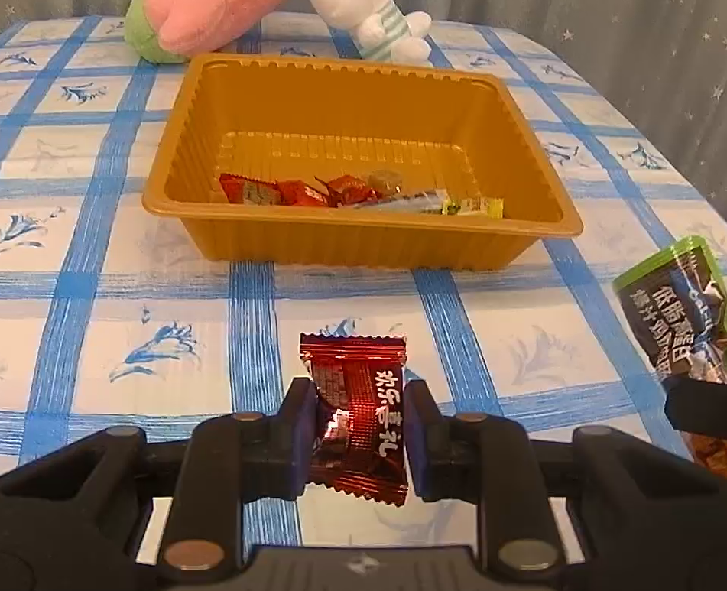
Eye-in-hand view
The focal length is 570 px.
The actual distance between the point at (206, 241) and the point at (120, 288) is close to 6.3 cm.
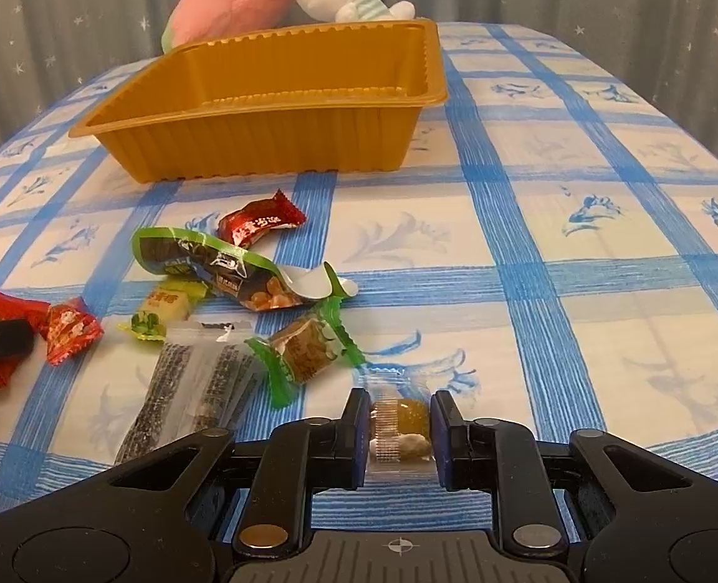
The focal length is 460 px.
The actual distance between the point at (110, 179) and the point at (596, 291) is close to 37.6 cm.
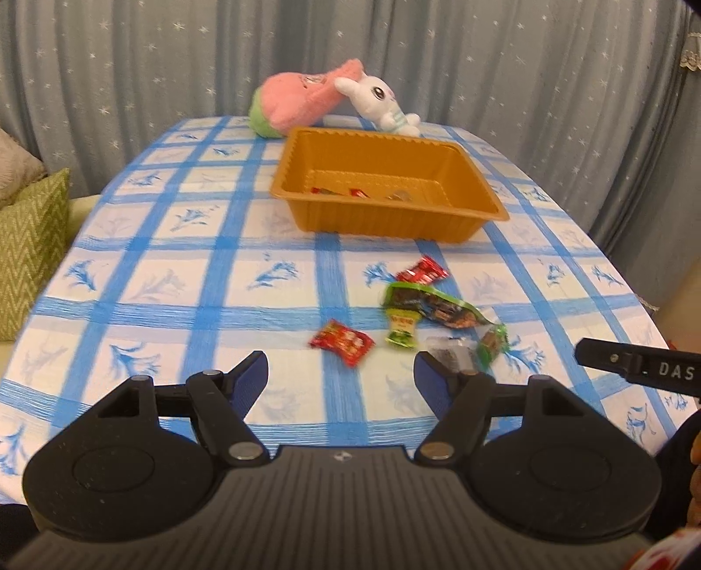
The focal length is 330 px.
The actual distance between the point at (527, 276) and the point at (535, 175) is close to 94.4 cm.
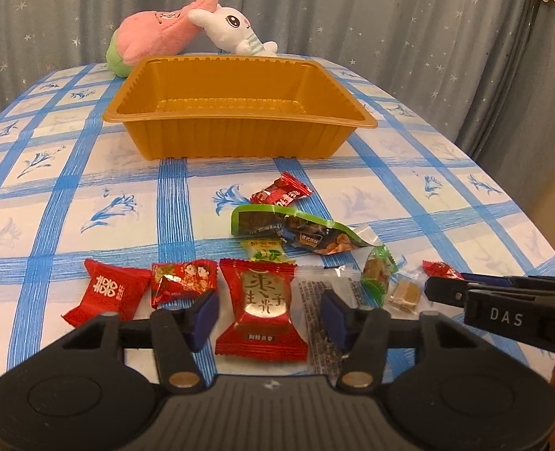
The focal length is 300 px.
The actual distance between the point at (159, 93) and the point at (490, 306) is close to 44.6 cm.
